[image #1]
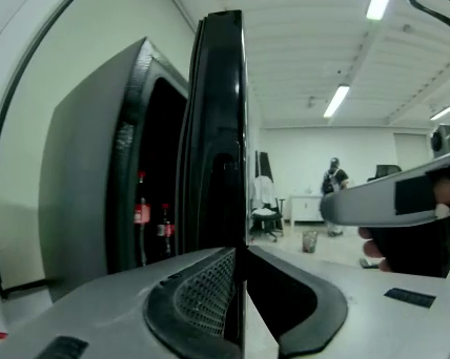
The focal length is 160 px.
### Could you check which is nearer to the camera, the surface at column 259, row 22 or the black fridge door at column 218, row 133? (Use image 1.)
The black fridge door at column 218, row 133

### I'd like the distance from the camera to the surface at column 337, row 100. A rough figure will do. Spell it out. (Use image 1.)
Two hundred ninety-three centimetres

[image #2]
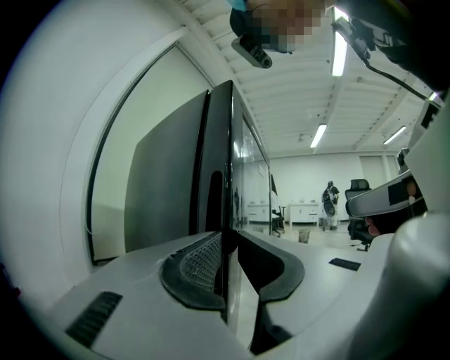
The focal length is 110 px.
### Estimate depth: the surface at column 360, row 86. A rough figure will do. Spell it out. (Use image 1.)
Two hundred thirty centimetres

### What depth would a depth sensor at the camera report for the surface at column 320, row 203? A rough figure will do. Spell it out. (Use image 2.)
Three hundred seven centimetres

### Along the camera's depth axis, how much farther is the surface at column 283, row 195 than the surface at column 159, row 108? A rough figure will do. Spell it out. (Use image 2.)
Three hundred two centimetres

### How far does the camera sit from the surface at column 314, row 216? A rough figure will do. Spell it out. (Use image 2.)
Three hundred four centimetres

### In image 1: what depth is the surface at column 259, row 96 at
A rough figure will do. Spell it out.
Three hundred forty-eight centimetres

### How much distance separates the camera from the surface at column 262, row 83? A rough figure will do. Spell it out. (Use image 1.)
Two hundred ninety-three centimetres

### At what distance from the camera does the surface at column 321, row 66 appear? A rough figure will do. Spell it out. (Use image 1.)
Two hundred sixteen centimetres

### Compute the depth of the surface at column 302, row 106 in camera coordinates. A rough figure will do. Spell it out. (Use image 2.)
One hundred eighty-seven centimetres

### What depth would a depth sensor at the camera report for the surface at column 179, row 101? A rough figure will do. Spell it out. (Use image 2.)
Eighty-nine centimetres

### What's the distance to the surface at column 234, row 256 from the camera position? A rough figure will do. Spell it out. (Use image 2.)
Nine centimetres

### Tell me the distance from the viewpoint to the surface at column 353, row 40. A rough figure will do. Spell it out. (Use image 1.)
One hundred forty-one centimetres

